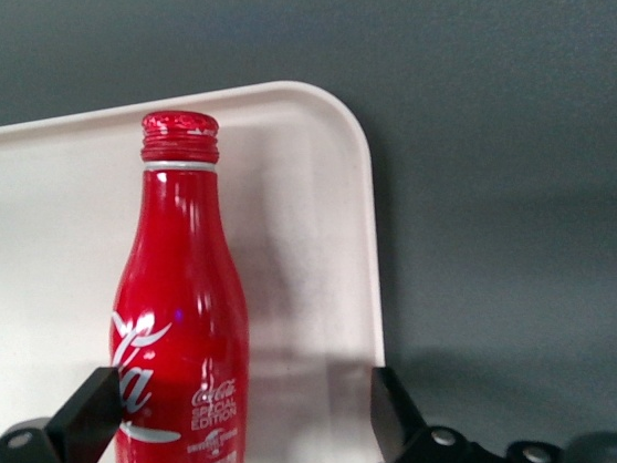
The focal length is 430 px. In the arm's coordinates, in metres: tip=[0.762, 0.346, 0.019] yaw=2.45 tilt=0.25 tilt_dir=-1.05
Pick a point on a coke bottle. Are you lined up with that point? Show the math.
Coke bottle: at (180, 328)
Going straight down, the gripper lands at: (241, 375)
Offset right in the picture ≈ -0.014 m
Offset up in the picture ≈ 0.022 m
Picture right, in the arm's axes = (cos(yaw), sin(yaw)) = (cos(2.45), sin(2.45)) = (-0.770, 0.638)
Picture up, in the arm's axes = (-sin(yaw), cos(yaw)) = (-0.638, -0.770)
Move = offset right * picture right + offset up * picture up = -0.014 * (-0.770, 0.638) + 0.022 * (-0.638, -0.770) = (-0.003, -0.026) m
New position = tip + move = (0.762, 0.346) + (-0.003, -0.026) = (0.759, 0.320) m
Length of the move = sqrt((-0.003)^2 + (-0.026)^2) = 0.026 m
Lined up (within 0.02 m)? 0.026 >= 0.02, so no
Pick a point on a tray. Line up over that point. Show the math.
Tray: at (330, 183)
Going straight down, the gripper lands at: (241, 375)
Offset right in the picture ≈ 0.029 m
Offset up in the picture ≈ 0.070 m
Picture right, in the arm's axes = (cos(yaw), sin(yaw)) = (cos(2.45), sin(2.45)) = (-0.770, 0.638)
Picture up, in the arm's axes = (-sin(yaw), cos(yaw)) = (-0.638, -0.770)
Move = offset right * picture right + offset up * picture up = 0.029 * (-0.770, 0.638) + 0.070 * (-0.638, -0.770) = (-0.067, -0.035) m
New position = tip + move = (0.762, 0.346) + (-0.067, -0.035) = (0.695, 0.311) m
Length of the move = sqrt((-0.067)^2 + (-0.035)^2) = 0.076 m
Already lined up (within 0.02 m)? 0.076 >= 0.02, so no
